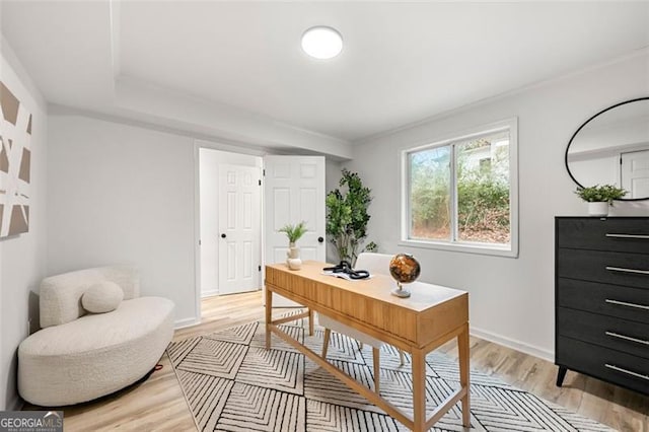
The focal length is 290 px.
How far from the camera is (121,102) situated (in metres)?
2.49

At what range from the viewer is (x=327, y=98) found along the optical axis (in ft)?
9.52

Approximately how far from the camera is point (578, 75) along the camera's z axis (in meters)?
2.32

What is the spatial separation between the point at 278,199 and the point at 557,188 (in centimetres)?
300

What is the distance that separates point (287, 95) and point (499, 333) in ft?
10.3

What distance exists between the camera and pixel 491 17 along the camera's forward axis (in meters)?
1.71

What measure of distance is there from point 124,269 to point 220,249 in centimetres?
204

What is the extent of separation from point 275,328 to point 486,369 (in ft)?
5.88

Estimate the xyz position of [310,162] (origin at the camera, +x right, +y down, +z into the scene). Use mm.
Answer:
(-191, -744, 4004)

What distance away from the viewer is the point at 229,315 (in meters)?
3.60

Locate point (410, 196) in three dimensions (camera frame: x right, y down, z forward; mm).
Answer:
(1139, -263, 3809)

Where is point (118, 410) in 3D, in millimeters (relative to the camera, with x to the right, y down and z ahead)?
(-1316, 1238, 1827)

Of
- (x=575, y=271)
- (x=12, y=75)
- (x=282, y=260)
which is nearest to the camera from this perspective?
(x=12, y=75)

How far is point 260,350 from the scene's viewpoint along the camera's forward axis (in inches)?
104

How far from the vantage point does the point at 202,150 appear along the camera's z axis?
4.44 m

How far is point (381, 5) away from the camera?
1.62 metres

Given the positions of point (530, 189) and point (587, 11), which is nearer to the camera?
point (587, 11)

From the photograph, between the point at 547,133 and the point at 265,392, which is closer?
the point at 265,392

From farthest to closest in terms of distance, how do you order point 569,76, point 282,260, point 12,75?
point 282,260 → point 569,76 → point 12,75

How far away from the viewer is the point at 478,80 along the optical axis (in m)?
2.48

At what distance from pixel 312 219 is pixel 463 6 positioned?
2862mm

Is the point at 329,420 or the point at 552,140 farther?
the point at 552,140

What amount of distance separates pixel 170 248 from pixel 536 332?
12.1 ft
